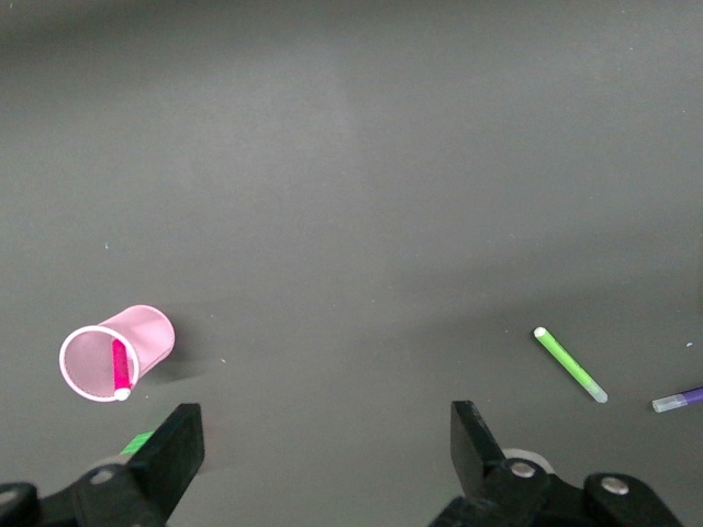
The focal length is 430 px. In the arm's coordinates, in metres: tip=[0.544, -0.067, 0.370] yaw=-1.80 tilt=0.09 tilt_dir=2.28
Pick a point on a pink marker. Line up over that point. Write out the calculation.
Pink marker: pixel (123, 389)
Spot straight below the gripper: (362, 269)
Error right in the picture ≈ -0.266 m
Error up in the picture ≈ -0.117 m
Picture right, in the arm's axes = (cos(yaw), sin(yaw)) = (cos(-1.80), sin(-1.80)) = (-0.227, -0.974)
Picture up, in the arm's axes = (-sin(yaw), cos(yaw)) = (0.974, -0.227)
Move = error right × picture right + error up × picture up = -0.266 × (-0.227, -0.974) + (-0.117) × (0.974, -0.227) = (-0.054, 0.286) m
New position = tip + move = (0.544, -0.067) + (-0.054, 0.286) = (0.490, 0.219) m
Length of the move = √((-0.054)² + 0.286²) = 0.291 m
Lined up before the move (within 0.02 m)? 0.291 ≥ 0.02, so no
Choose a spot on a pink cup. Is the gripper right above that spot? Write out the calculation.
Pink cup: pixel (143, 328)
Spot straight below the gripper: (362, 269)
Error right in the picture ≈ -0.262 m
Error up in the picture ≈ -0.060 m
Picture right, in the arm's axes = (cos(yaw), sin(yaw)) = (cos(-1.80), sin(-1.80)) = (-0.227, -0.974)
Picture up, in the arm's axes = (-sin(yaw), cos(yaw)) = (0.974, -0.227)
Move = error right × picture right + error up × picture up = -0.262 × (-0.227, -0.974) + (-0.060) × (0.974, -0.227) = (0.001, 0.269) m
New position = tip + move = (0.544, -0.067) + (0.001, 0.269) = (0.545, 0.202) m
Length of the move = √(0.001² + 0.269²) = 0.269 m
Lined up (within 0.02 m)? 0.269 ≥ 0.02, so no
